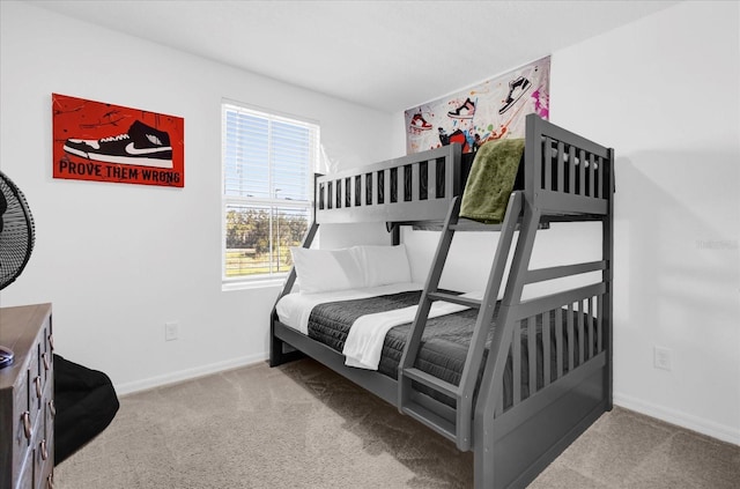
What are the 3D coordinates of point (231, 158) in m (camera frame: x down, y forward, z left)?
(-0.69, 2.96, 1.11)

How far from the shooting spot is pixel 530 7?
2107mm

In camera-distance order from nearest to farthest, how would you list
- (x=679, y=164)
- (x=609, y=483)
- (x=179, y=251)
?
(x=609, y=483)
(x=679, y=164)
(x=179, y=251)

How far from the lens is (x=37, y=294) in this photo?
2.15m

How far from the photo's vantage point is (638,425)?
2076 mm

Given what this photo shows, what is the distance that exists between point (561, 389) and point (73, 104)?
3.17 meters

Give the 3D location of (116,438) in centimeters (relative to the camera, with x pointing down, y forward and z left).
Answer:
(101, 192, 132)

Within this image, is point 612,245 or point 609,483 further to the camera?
point 612,245

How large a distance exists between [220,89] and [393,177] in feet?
5.04

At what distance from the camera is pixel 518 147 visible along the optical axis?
5.47 feet

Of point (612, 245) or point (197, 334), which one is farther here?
point (197, 334)

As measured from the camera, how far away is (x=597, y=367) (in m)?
2.15

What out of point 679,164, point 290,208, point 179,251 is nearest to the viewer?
point 679,164

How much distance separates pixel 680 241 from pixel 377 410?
6.58ft

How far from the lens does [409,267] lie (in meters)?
3.63

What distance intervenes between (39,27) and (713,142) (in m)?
3.84

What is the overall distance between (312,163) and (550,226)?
6.73 ft

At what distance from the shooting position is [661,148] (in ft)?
7.09

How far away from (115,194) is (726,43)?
3.64 m

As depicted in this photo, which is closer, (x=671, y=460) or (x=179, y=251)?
(x=671, y=460)

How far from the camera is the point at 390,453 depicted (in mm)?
1803

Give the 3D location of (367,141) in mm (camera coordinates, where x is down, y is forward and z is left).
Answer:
(-1035, 3709, 29)

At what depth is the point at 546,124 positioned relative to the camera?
5.35 feet
